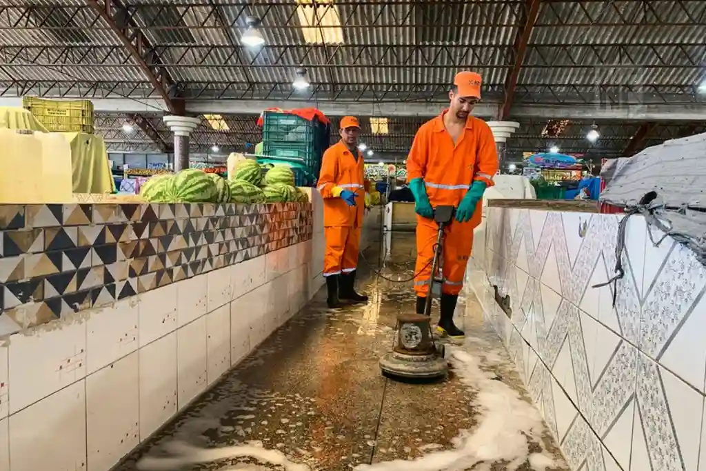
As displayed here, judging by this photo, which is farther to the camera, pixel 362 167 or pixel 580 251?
pixel 362 167

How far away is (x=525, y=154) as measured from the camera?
1335 cm

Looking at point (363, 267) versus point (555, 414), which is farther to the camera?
point (363, 267)

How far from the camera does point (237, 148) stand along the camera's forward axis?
2577 centimetres

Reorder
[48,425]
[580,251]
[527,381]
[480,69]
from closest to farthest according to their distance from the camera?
1. [48,425]
2. [580,251]
3. [527,381]
4. [480,69]

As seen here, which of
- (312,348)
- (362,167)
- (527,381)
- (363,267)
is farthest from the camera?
(363,267)

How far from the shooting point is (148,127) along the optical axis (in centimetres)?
2311

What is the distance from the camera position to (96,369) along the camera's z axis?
5.55ft

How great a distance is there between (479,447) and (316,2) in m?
10.7

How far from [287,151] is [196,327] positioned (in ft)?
11.8

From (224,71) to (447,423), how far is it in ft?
46.0

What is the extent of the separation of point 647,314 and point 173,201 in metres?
2.02

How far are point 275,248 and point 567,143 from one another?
21164 mm

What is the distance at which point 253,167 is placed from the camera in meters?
4.20

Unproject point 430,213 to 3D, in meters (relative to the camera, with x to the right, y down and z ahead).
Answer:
(0.50, -0.14, 3.45)

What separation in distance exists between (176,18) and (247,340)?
1170 centimetres

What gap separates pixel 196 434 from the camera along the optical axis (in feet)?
6.84

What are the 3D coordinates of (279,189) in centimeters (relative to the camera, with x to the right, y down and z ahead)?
(-57, -36, 414)

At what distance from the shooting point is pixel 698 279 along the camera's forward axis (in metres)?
1.04

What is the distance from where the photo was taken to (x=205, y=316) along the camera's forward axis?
100 inches

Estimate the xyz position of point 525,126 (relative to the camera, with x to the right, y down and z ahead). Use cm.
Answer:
(676, -428, 2114)

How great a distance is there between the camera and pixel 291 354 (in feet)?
10.5

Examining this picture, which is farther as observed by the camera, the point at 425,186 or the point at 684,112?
the point at 684,112
